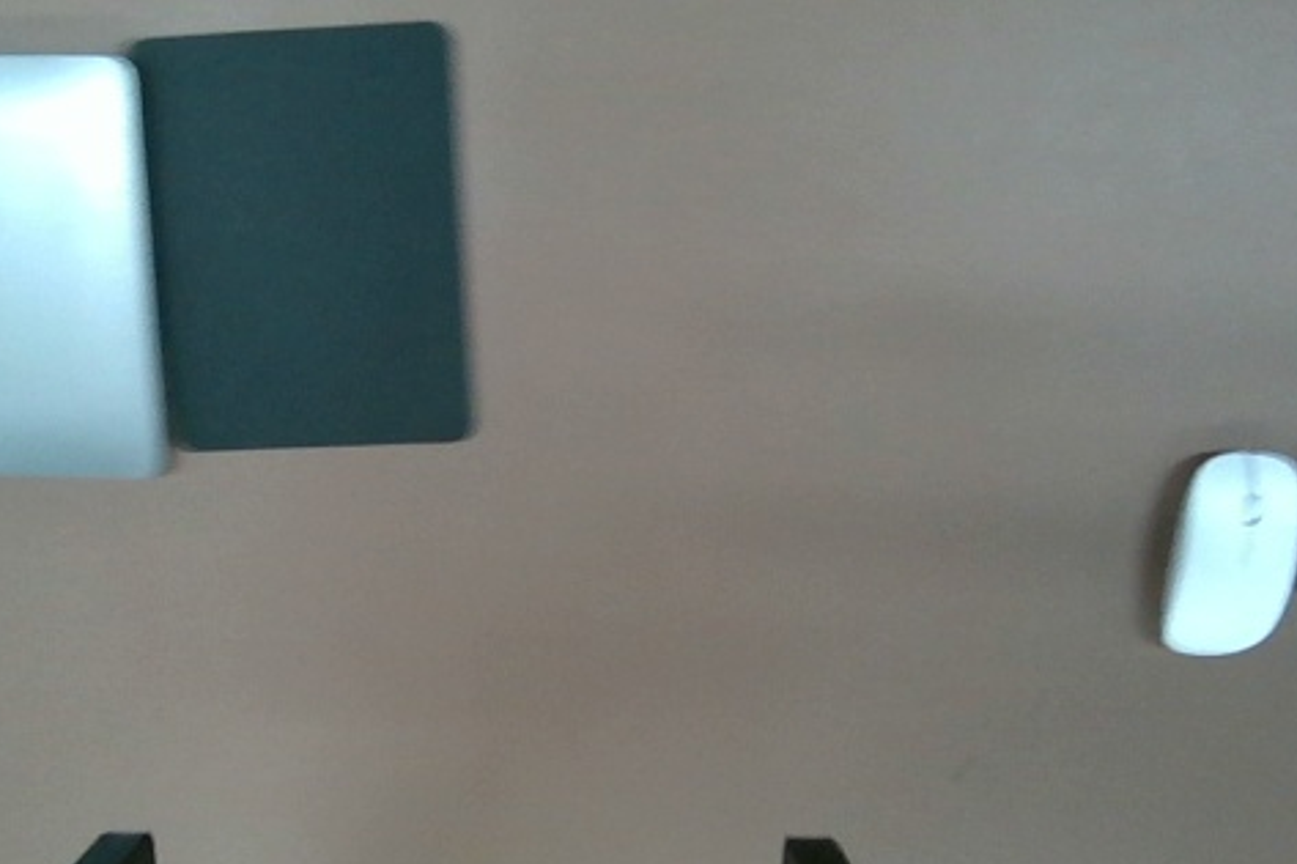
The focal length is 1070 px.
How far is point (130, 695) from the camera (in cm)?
61.2
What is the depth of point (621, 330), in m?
0.55
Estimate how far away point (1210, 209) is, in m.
0.52
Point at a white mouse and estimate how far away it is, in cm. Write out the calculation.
Location: (1243, 522)
Endpoints: (1217, 654), (1257, 452)
Size in pixels = sqrt((1257 - 1217)^2 + (654 - 452)^2) = 206 px
Actual size: about 11.1 cm
Depth = focal length * actual size / size in pixels = 1070 * 11.1 / 206 = 57.7 cm
